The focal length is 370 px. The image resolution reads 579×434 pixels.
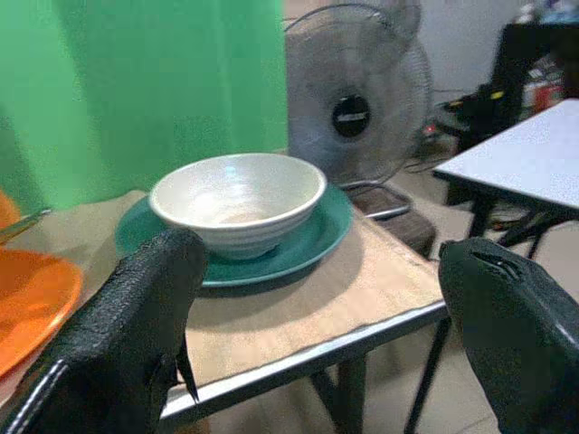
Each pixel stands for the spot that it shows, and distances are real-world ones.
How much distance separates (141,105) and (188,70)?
6.9 cm

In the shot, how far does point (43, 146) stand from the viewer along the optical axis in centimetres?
41.6

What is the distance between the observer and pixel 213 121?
0.471 meters

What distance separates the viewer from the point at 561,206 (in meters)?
0.445

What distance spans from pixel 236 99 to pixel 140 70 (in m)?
0.116

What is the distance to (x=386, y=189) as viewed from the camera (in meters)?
1.003

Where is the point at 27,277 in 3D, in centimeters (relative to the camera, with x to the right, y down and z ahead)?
(-23.0, 5.2, 31.8)

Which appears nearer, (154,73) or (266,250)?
(266,250)

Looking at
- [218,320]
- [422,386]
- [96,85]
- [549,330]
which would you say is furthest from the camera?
[422,386]

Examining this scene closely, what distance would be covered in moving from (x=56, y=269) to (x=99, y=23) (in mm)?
262

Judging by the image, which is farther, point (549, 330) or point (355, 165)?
point (355, 165)

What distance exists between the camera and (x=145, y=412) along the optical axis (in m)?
0.068

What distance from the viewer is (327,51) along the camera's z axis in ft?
2.530

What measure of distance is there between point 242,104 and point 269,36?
89mm

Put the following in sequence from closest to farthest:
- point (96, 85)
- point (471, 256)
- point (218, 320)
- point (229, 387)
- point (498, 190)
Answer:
point (471, 256), point (229, 387), point (218, 320), point (96, 85), point (498, 190)

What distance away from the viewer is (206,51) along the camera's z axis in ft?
1.432

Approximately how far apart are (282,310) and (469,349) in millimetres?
210

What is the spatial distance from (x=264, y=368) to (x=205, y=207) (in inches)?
7.09

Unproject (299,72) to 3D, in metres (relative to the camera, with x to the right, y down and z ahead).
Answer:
(0.015, -0.302, 0.769)

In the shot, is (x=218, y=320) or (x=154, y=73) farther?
(x=154, y=73)

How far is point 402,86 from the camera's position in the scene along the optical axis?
2.754 feet

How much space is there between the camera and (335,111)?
2.637ft

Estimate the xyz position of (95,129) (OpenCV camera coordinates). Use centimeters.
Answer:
(-23.0, -10.2, 42.7)
